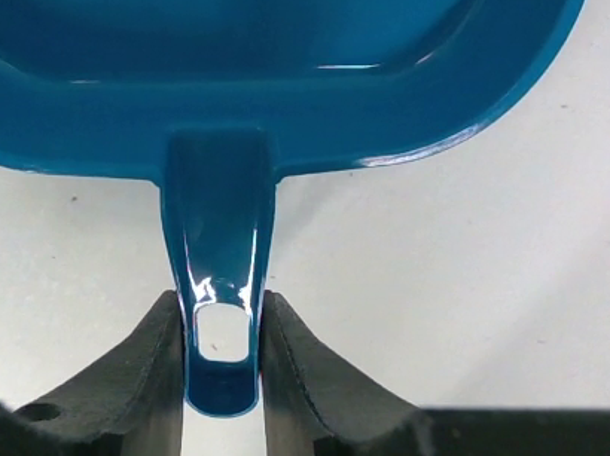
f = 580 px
| the blue plastic dustpan depth along approach from fingertips | 0.6 inches |
| the handle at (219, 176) fingertip range | 2.0 inches |
